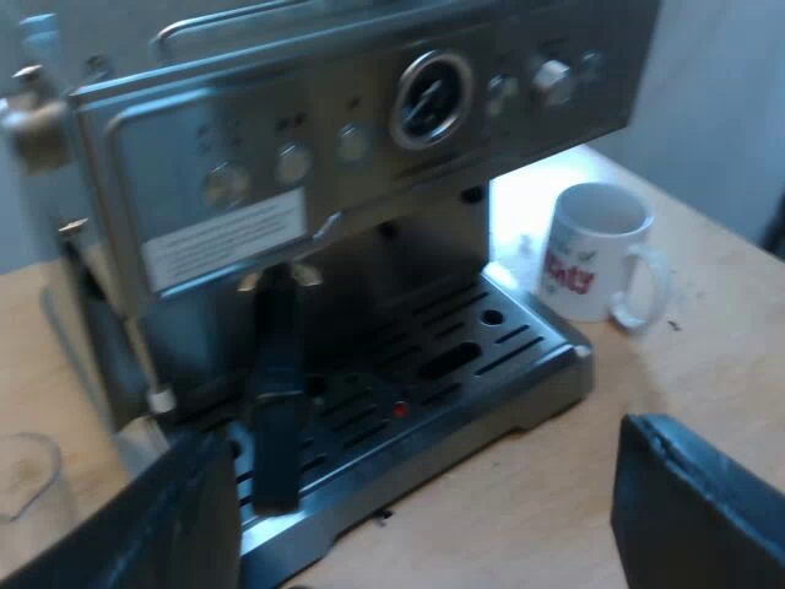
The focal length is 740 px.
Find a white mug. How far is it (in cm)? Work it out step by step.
Pixel: (604, 221)
Edges: (599, 321), (623, 189)
Size in the image = sqrt((623 - 599)^2 + (321 - 189)^2) = 134 px
Real size ≈ 11.5 cm
Distance from the camera = focal length * real size / size in the image = 740 * 11.5 / 134 = 63.5 cm
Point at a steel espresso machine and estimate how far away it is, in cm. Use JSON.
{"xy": [258, 180], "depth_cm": 30.4}
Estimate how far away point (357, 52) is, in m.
0.299
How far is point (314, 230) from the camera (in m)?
0.338
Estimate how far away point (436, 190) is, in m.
0.372
